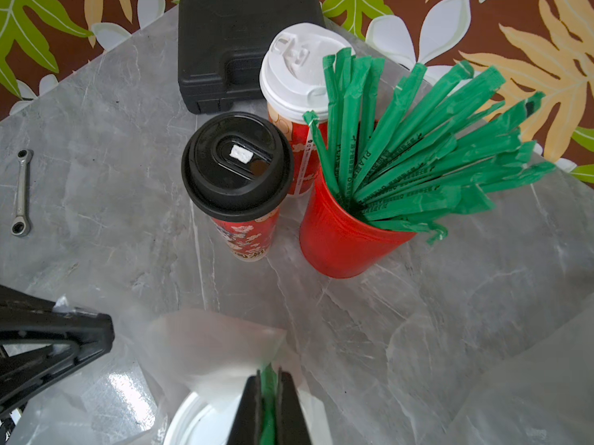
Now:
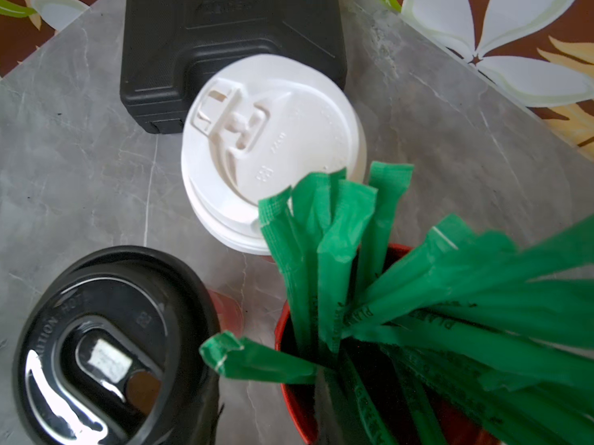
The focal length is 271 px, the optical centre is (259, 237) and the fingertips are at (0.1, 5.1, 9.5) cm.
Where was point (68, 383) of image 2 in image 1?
[221, 161]
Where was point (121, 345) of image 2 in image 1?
[246, 147]
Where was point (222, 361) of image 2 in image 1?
[311, 122]
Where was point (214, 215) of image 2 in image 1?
[284, 96]
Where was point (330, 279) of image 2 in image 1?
[350, 109]
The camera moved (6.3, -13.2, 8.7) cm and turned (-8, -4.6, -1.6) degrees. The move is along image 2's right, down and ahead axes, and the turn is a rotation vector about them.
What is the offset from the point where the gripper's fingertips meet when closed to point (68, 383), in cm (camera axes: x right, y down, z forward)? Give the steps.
In image 1: (221, 161)
Lens distortion: small
Corrected for the turn = (221, 161) rotated by (8, 4.6, 1.6) degrees = (244, 118)
Parallax in y = 118 - 383 = -265 px
Pixels from centre = 118 - 237 = -119 px
Depth = (focal length × move down - pixels from centre × move ahead) / parallax = (271 × (-13.2) - (-119) × 8.7) / (-265) = (-3577.2 - (-1035.3)) / (-265) = -2541.9 / (-265) = 9.6 cm
Right of the camera ≈ -6.8 cm
Down from the camera ≈ 4.8 cm
From the fingertips = (right, down, depth) - fingertips = (-6.8, 4.8, 9.6) - (0.1, 5.1, 9.5) = (-6.9, -0.3, 0.1) cm
Between the fingers? no
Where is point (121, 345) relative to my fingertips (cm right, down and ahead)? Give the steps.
In image 1: (246, 147)
Lens distortion: small
Corrected for the turn = (246, 147) rotated by (8, 4.6, 1.6) degrees = (271, 103)
Parallax in y = 103 - 345 = -242 px
Pixels from centre = 103 - 237 = -134 px
Depth = (focal length × move down - pixels from centre × move ahead) / parallax = (271 × (-13.2) - (-134) × 8.7) / (-242) = (-3577.2 - (-1165.8)) / (-242) = -2411.4 / (-242) = 10.0 cm
Right of the camera ≈ -5.1 cm
Down from the camera ≈ 3.7 cm
From the fingertips = (right, down, depth) - fingertips = (-5.1, 3.7, 10.0) - (0.1, 5.1, 9.5) = (-5.2, -1.4, 0.5) cm
Between the fingers? no
